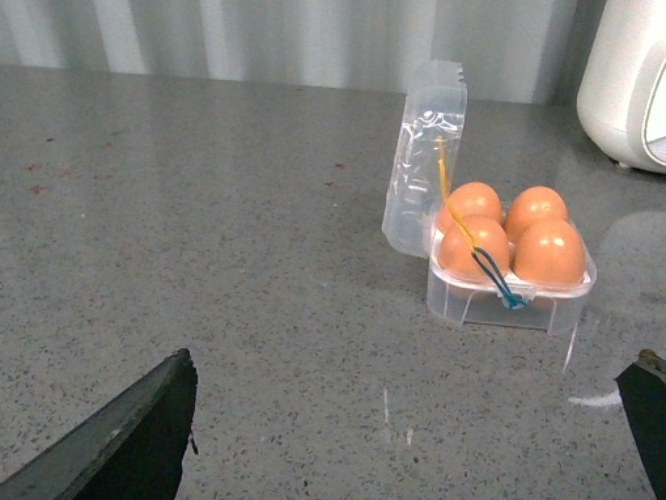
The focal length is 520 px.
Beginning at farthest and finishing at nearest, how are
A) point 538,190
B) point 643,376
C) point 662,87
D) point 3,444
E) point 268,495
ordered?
point 662,87 → point 538,190 → point 3,444 → point 268,495 → point 643,376

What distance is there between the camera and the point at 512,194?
476mm

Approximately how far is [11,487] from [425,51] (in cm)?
75.1

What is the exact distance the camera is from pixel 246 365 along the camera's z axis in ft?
0.928

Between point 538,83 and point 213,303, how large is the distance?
0.603 m

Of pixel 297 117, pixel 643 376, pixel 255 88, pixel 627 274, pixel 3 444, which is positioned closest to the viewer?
pixel 643 376

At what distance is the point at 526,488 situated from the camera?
22.1 centimetres

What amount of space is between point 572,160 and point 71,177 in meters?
0.499

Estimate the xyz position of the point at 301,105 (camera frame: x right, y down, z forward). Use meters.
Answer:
(-0.041, -0.192, 0.701)

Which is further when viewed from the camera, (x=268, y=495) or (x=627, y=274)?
(x=627, y=274)

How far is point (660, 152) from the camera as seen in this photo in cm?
47.9

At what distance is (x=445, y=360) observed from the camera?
288 millimetres

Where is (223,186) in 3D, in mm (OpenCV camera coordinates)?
(-98, -57, 474)

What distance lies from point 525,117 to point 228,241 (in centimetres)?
48.1

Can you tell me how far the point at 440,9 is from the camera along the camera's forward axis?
0.700 metres

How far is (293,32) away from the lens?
29.21 inches

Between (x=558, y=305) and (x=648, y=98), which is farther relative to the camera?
(x=648, y=98)

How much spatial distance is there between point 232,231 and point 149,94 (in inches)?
15.87

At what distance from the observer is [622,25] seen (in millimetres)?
490

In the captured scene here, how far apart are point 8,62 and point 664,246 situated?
0.920m

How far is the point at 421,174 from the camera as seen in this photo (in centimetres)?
26.8

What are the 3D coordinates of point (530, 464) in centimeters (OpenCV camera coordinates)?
(9.0, 9.7, 23.1)

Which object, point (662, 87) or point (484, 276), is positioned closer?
point (484, 276)
